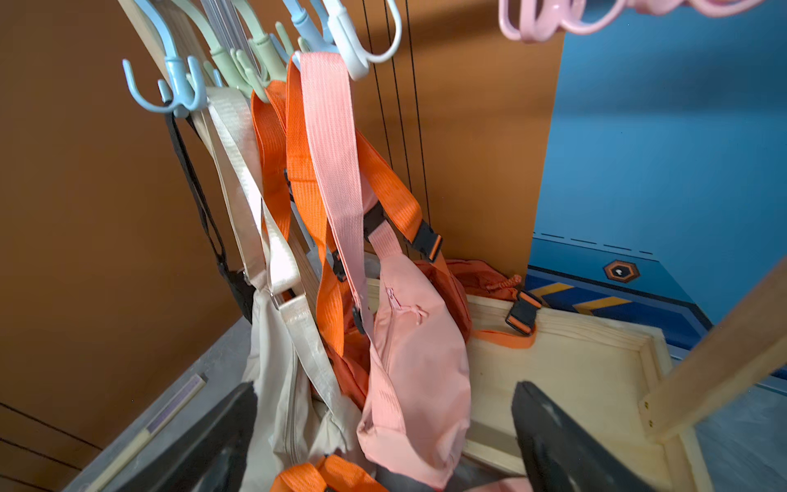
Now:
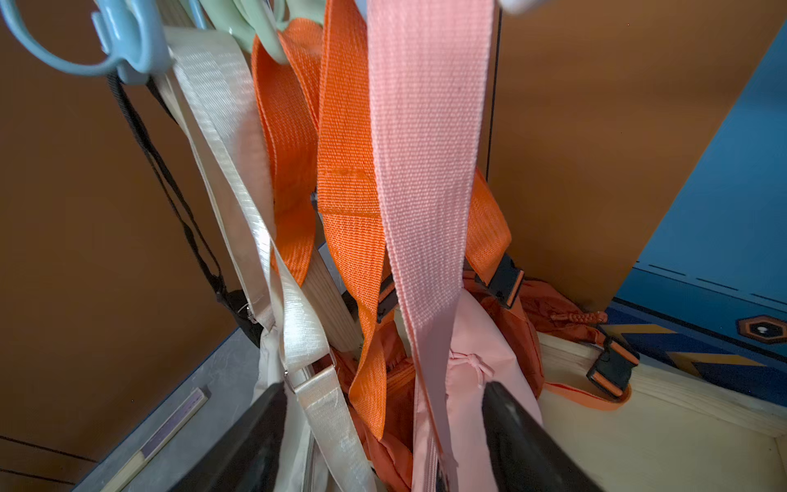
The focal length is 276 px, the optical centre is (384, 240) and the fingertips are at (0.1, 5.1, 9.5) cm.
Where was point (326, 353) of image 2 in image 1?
[298, 281]
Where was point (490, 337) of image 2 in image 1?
[425, 289]
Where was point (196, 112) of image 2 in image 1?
[219, 130]
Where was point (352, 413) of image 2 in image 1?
[320, 335]
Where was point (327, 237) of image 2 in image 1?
[294, 198]
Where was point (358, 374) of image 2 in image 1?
[321, 301]
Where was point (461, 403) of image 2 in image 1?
[404, 339]
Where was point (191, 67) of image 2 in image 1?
[218, 106]
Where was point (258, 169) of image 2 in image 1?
[253, 161]
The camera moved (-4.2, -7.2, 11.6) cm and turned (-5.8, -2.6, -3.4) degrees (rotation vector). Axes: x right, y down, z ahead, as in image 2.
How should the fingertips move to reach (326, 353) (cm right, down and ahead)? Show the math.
Same point in image 1: (298, 281)
Lens distortion: small
Without the rotation = (298, 281) rotated by (5.8, 2.6, 3.4) degrees = (311, 248)
Shift in y = 248 - 353 = -105 px
Pixels from centre = 248 - 240 = 8 px
Depth = (focal length * move down - pixels from centre * move ahead) / shift = (276 * (-7.2) - 8 * 11.6) / (-105) = (-1987.2 - 92.8) / (-105) = -2080 / (-105) = 19.8 cm
Right of the camera: about -4.2 cm
Down from the camera: about 7.6 cm
From the fingertips = (right, down, depth) - fingertips = (-4.2, 7.6, 19.8) - (0.1, 5.1, 9.5) = (-4.3, 2.5, 10.3) cm
If I closed now, would that point be between the fingertips? no
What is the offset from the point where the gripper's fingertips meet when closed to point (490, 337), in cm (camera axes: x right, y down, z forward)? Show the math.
Same point in image 1: (425, 289)
Lens distortion: small
Without the rotation = (425, 289) rotated by (5.8, 2.6, 3.4) degrees = (435, 264)
Shift in y = 264 - 337 = -73 px
Pixels from centre = 264 - 240 = 24 px
Depth = (focal length * move down - pixels from centre * move ahead) / shift = (276 * (-7.2) - 24 * 11.6) / (-73) = (-1987.2 - 278.4) / (-73) = -2265.6 / (-73) = 31.0 cm
Right of the camera: about 12.0 cm
Down from the camera: about 10.2 cm
From the fingertips = (right, down, depth) - fingertips = (12.0, 10.2, 31.0) - (0.1, 5.1, 9.5) = (11.9, 5.1, 21.5) cm
If I closed now, would that point be between the fingertips? no
